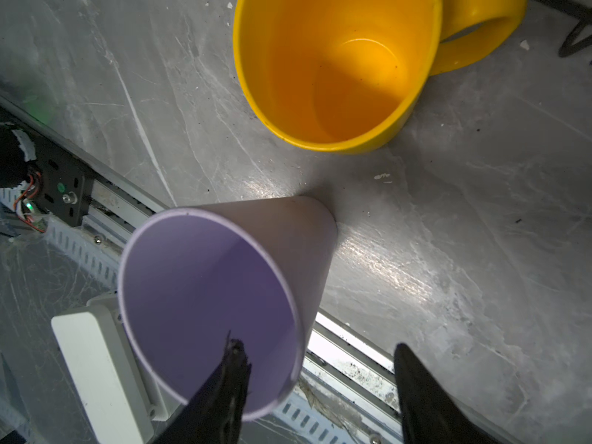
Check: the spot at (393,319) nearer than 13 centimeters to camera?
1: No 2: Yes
1
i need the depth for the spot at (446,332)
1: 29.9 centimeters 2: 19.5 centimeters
2
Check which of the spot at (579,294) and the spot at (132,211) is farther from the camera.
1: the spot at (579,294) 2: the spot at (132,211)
2
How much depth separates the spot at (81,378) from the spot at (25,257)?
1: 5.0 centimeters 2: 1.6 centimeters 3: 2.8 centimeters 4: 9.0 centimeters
4
